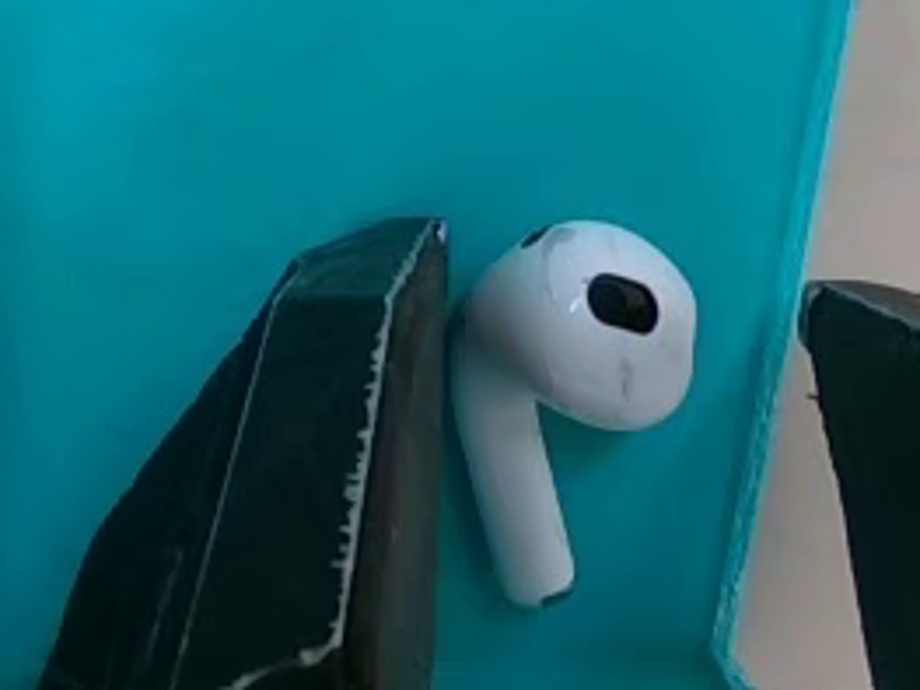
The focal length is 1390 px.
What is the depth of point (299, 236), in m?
0.105
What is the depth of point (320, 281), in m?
0.090
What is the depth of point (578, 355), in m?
0.096
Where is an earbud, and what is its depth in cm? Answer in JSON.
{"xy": [571, 373], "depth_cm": 9.6}
